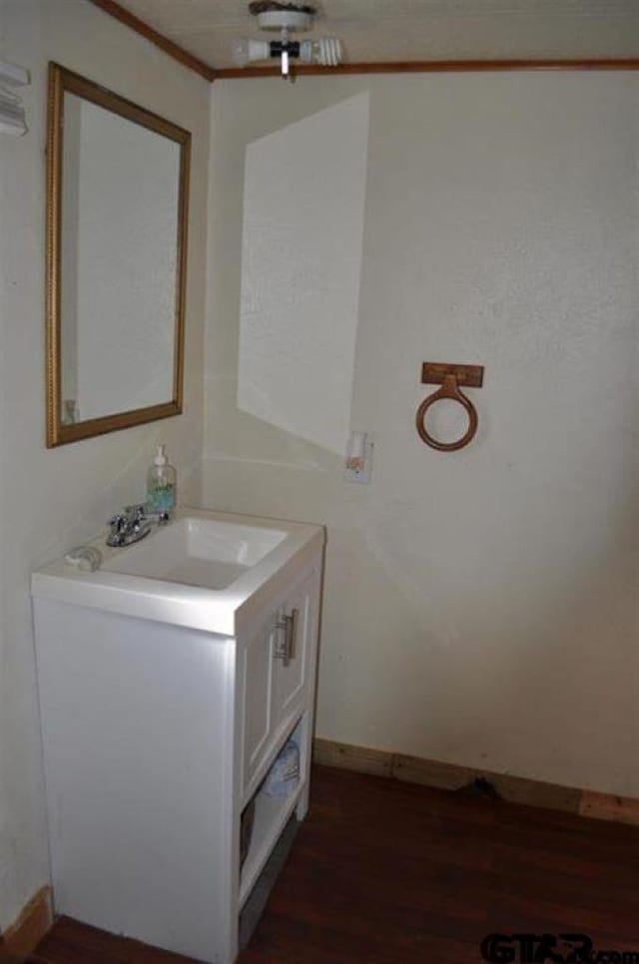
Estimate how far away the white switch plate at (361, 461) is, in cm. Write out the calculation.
Edge pixels: (361, 432), (357, 482)
True size ≈ 15.0 cm
Apparent size = √((361 − 357)² + (482 − 432)²) = 50 px
Focal length ≈ 740 px
Depth = focal length × true size ÷ apparent size = 740 × 15.0 ÷ 50 = 222.0 cm
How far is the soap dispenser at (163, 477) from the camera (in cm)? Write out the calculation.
Edge pixels: (161, 445), (161, 516)
True size ≈ 19.2 cm
Apparent size = 516 − 445 = 71 px
Depth = focal length × true size ÷ apparent size = 740 × 19.2 ÷ 71 = 200.1 cm
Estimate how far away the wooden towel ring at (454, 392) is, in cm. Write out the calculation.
Edge pixels: (449, 363), (449, 453)
True size ≈ 25.5 cm
Apparent size = 453 − 363 = 90 px
Depth = focal length × true size ÷ apparent size = 740 × 25.5 ÷ 90 = 209.7 cm
